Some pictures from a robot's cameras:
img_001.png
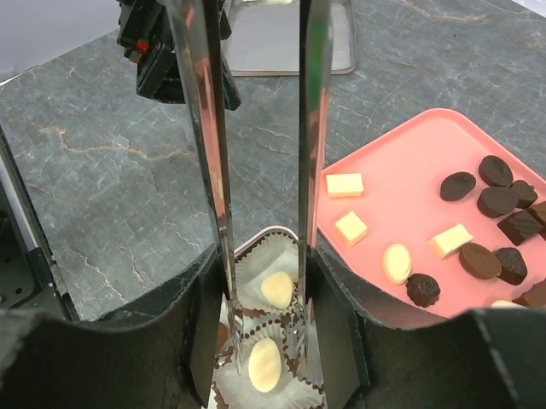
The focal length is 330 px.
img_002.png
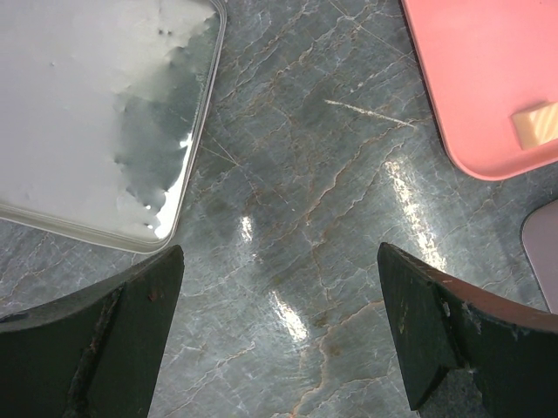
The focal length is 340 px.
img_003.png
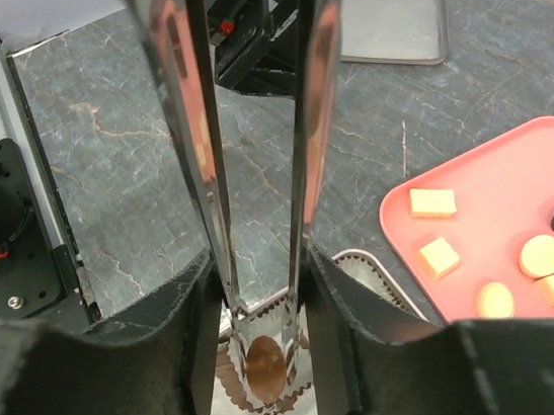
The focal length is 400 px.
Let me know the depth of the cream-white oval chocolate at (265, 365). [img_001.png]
25.4 centimetres
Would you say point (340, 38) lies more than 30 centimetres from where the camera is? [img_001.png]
yes
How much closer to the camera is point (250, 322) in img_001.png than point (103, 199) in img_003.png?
10.1 centimetres
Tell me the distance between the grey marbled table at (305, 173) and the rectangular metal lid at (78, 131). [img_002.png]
16.1 centimetres
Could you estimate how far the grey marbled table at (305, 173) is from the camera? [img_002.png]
24.3 centimetres
